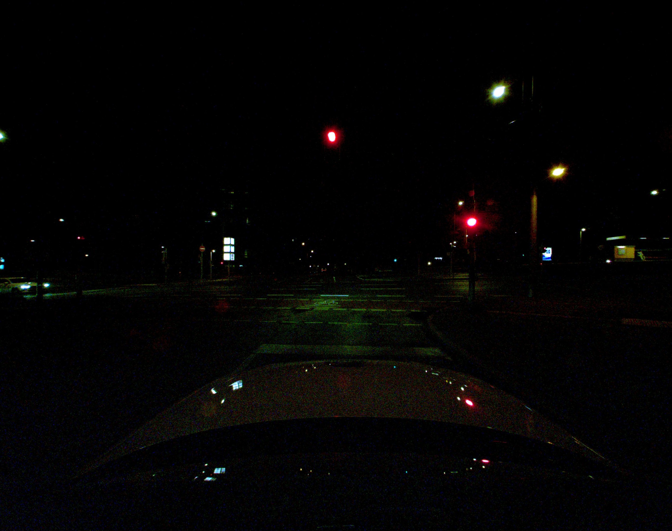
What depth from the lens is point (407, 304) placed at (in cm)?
1035

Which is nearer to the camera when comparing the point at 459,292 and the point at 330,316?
the point at 330,316

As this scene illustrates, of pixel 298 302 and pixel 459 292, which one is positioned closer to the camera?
pixel 298 302

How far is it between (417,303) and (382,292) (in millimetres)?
4438

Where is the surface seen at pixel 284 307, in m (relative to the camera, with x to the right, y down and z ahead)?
(-2.14, 1.62, 9.56)

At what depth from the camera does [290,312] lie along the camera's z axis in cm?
842

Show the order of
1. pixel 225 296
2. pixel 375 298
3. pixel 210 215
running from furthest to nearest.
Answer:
pixel 210 215
pixel 225 296
pixel 375 298

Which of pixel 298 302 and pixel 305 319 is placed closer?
pixel 305 319

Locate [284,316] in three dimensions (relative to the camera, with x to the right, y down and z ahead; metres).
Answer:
(-1.74, 1.60, 7.80)

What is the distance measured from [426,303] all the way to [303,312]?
5.24 meters

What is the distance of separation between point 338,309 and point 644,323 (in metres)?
7.76

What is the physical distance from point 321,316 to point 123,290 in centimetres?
2307

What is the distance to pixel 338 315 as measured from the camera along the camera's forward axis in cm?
787

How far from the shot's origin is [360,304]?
1045 cm

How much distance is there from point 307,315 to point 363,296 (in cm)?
552

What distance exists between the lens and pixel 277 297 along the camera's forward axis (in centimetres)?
1261

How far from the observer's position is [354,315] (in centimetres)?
805

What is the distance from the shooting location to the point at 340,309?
913 cm

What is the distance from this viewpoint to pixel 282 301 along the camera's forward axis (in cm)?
1121

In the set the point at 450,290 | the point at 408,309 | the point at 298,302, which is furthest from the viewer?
the point at 450,290

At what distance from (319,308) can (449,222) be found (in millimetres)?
45866

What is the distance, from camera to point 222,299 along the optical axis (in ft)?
38.8

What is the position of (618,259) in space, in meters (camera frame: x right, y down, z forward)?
(35.18, -0.57, 31.84)
